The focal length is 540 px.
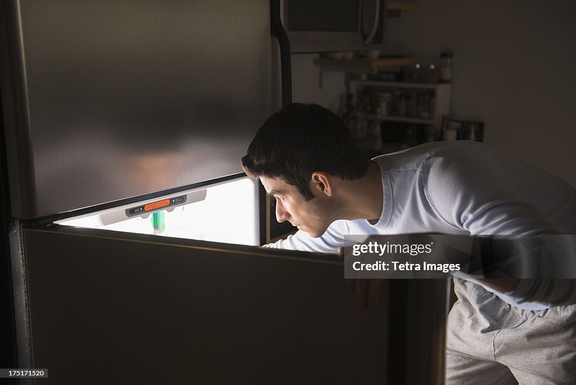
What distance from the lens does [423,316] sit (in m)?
0.61

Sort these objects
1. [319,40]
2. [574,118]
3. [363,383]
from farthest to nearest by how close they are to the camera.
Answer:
[574,118] → [319,40] → [363,383]

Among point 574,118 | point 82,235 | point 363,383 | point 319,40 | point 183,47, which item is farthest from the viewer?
point 574,118

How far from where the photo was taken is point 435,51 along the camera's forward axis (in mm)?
3232

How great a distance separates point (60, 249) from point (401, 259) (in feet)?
1.56

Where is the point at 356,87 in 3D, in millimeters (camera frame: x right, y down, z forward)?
(432, -658, 3404)

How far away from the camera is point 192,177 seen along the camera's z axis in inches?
43.1

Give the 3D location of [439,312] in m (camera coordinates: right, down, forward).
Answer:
(0.17, 0.14, 0.62)

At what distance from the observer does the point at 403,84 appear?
126 inches

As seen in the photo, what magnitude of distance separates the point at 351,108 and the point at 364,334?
2.73m

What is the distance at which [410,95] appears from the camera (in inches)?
129

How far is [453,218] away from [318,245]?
382 millimetres

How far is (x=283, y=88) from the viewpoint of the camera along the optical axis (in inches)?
49.6

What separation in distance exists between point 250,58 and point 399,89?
7.61ft

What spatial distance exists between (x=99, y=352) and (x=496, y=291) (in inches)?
22.3

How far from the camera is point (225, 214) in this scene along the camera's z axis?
138 centimetres

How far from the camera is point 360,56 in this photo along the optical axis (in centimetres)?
303

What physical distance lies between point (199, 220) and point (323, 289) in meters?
0.82

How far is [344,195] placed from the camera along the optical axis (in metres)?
1.17

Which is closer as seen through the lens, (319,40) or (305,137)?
(305,137)

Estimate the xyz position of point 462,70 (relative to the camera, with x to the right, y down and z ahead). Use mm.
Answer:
(1023, -717, 3178)

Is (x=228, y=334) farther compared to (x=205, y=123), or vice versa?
(x=205, y=123)

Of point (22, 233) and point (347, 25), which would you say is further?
point (347, 25)
